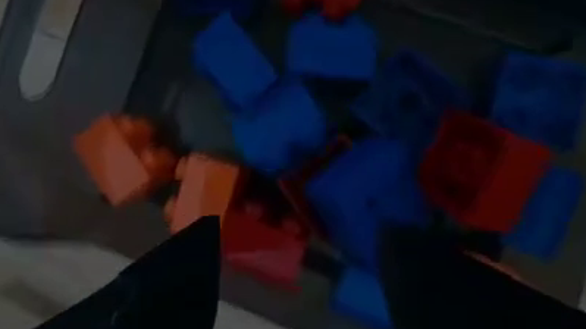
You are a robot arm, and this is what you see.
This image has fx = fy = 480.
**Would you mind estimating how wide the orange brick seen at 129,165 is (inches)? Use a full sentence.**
For the orange brick seen at 129,165, the width is 1.1 in.

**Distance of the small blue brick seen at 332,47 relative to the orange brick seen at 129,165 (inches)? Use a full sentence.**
The distance separating the orange brick seen at 129,165 and the small blue brick seen at 332,47 is roughly 3.5 in.

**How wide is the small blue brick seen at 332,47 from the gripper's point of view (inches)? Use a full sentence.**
Measured across, the small blue brick seen at 332,47 comes to 0.8 in.

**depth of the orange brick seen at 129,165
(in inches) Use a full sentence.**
The camera is separated from the orange brick seen at 129,165 by 7.2 in.

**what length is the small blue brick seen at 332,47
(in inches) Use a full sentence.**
The maximum extent of the small blue brick seen at 332,47 is roughly 1.2 in.

